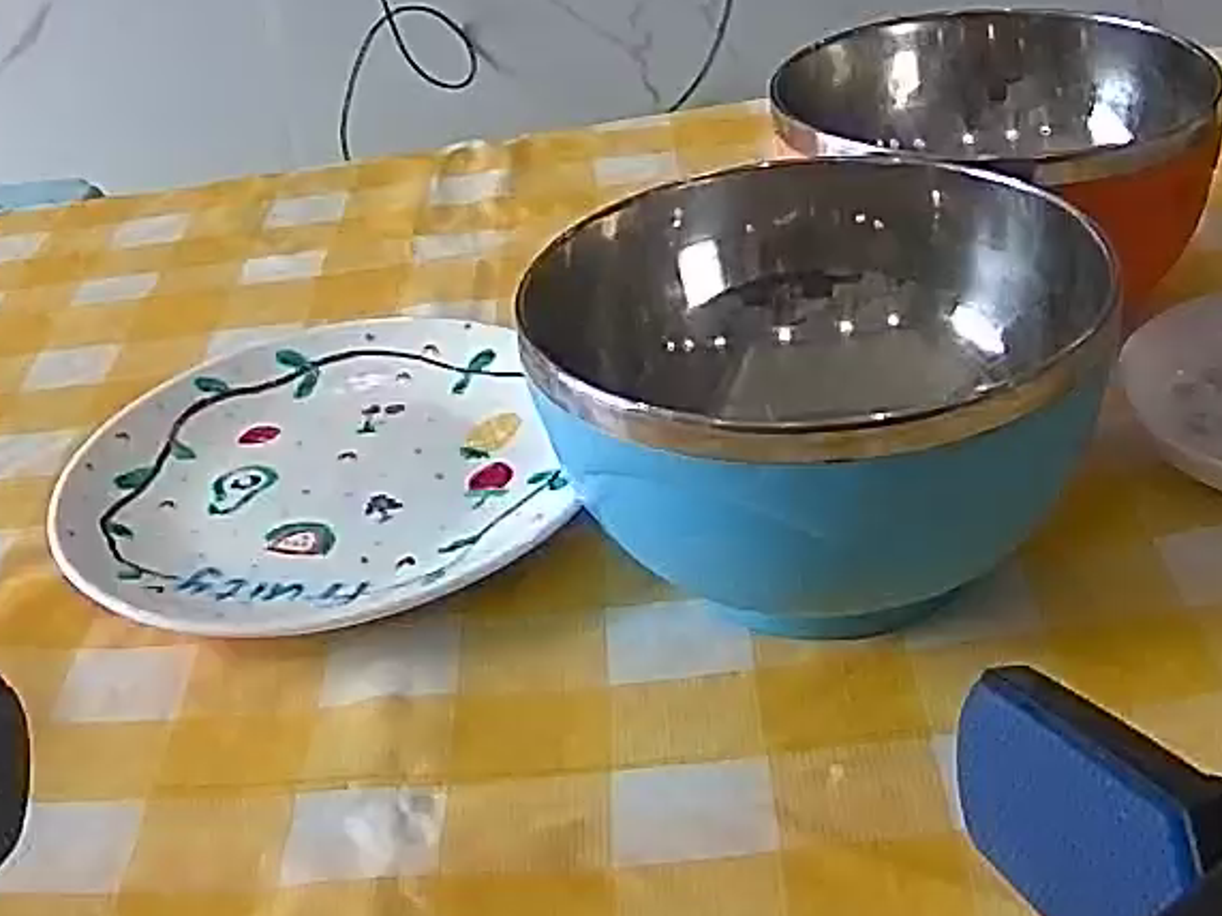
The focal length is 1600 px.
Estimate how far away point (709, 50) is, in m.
1.595
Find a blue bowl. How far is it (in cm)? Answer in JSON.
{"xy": [867, 324], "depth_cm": 34.9}
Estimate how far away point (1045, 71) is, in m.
0.440
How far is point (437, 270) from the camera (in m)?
0.519
